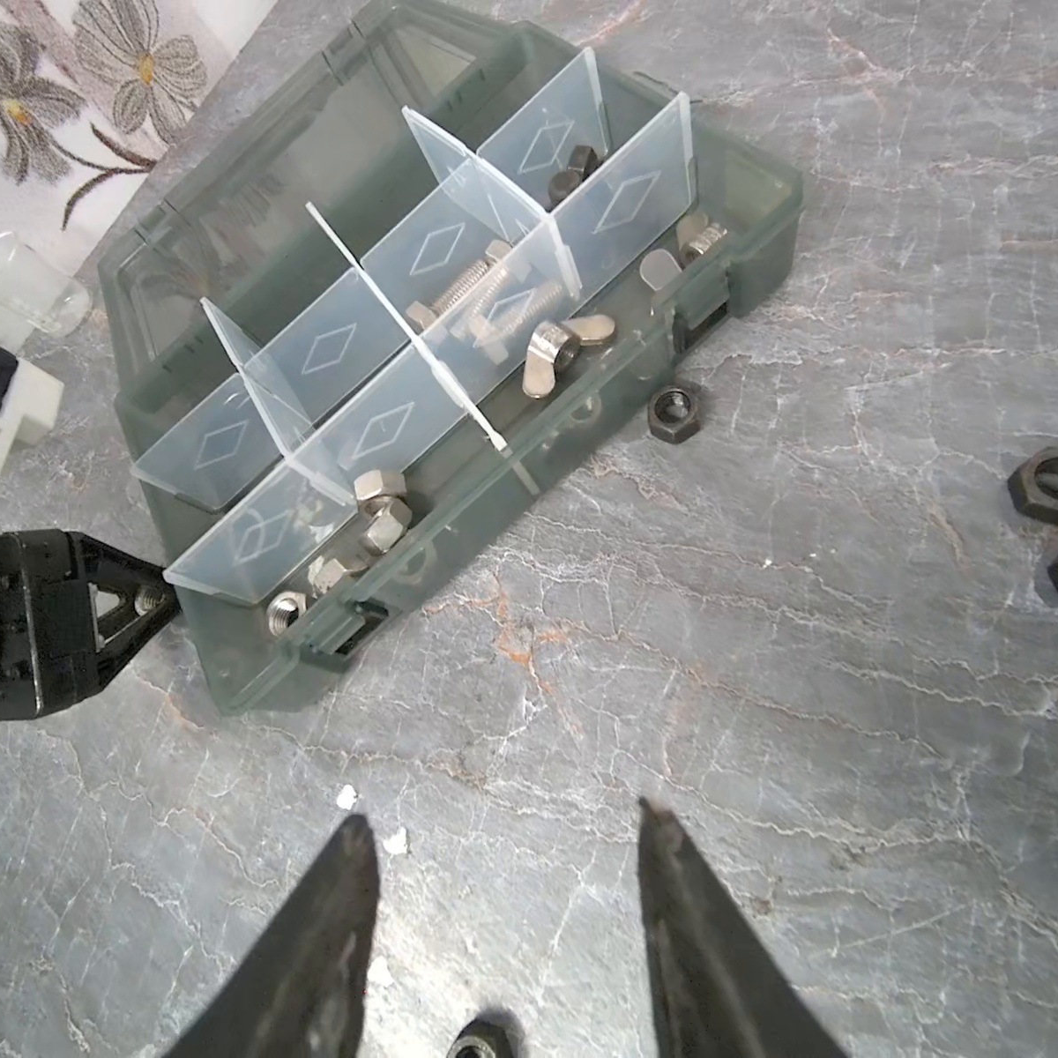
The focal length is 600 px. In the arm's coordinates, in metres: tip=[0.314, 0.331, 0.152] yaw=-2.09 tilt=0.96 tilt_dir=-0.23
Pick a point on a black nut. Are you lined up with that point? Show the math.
Black nut: at (1054, 487)
Going straight down, the gripper lands at: (644, 825)
Offset right in the picture: about 0.147 m
Offset up in the picture: about 0.096 m
Picture right, in the arm's axes = (cos(yaw), sin(yaw)) = (cos(-2.09), sin(-2.09)) = (-0.496, -0.868)
Picture up, in the arm's axes = (-sin(yaw), cos(yaw)) = (0.868, -0.496)
Move = offset right * picture right + offset up * picture up = 0.147 * (-0.496, -0.868) + 0.096 * (0.868, -0.496) = (0.010, -0.175) m
Goal = tip + move = (0.314, 0.331) + (0.010, -0.175) = (0.324, 0.156) m
Length of the move = sqrt(0.010^2 + (-0.175)^2) = 0.175 m
Lined up (within 0.02 m)? 0.175 >= 0.02, so no
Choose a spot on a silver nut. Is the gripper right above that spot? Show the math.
Silver nut: at (378, 487)
Going straight down, the gripper lands at: (644, 825)
Offset right in the picture: about -0.100 m
Offset up in the picture: about 0.129 m
Picture right, in the arm's axes = (cos(yaw), sin(yaw)) = (cos(-2.09), sin(-2.09)) = (-0.496, -0.868)
Picture up, in the arm's axes = (-sin(yaw), cos(yaw)) = (0.868, -0.496)
Move = offset right * picture right + offset up * picture up = -0.100 * (-0.496, -0.868) + 0.129 * (0.868, -0.496) = (0.162, 0.023) m
Goal = tip + move = (0.314, 0.331) + (0.162, 0.023) = (0.476, 0.354) m
Length of the move = sqrt(0.162^2 + 0.023^2) = 0.164 m
Lined up (within 0.02 m)? 0.164 >= 0.02, so no
